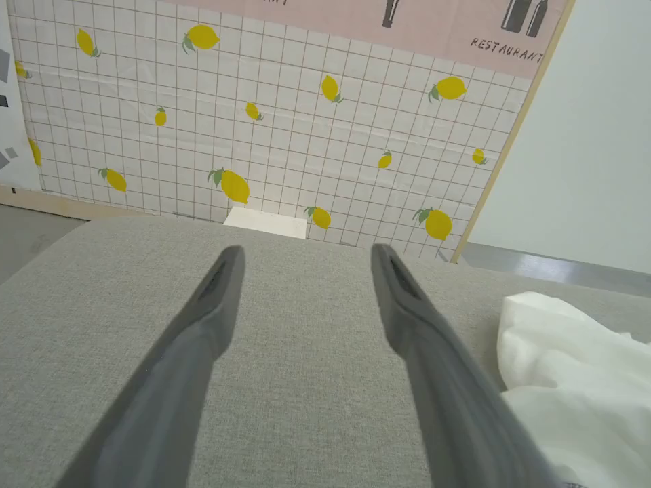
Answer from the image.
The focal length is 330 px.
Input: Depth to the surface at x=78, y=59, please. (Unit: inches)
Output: Approx. 29.1 inches.
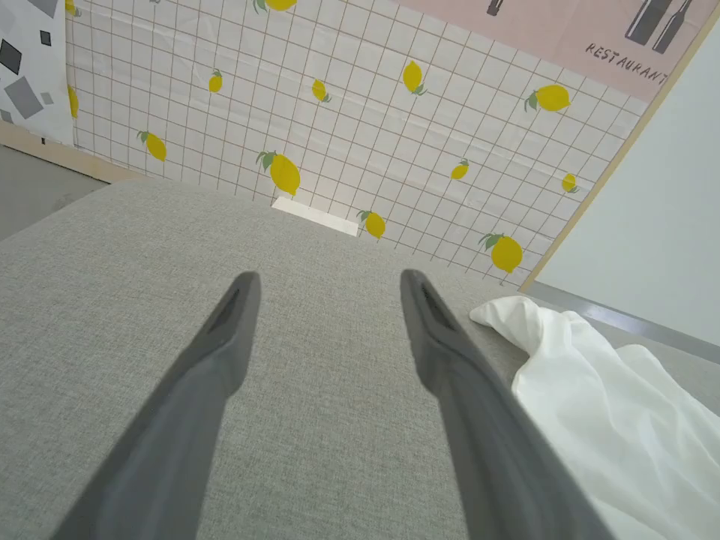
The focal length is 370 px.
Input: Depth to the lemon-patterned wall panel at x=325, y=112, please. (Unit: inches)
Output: Approx. 32.7 inches.
